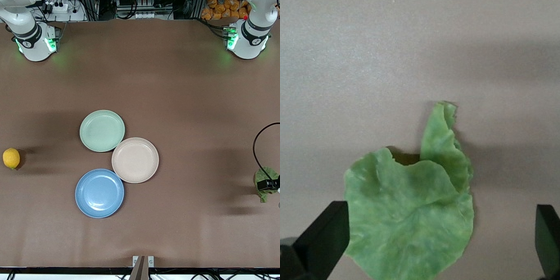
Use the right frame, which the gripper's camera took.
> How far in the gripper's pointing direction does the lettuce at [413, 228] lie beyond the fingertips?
80 mm
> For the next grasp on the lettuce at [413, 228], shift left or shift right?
left
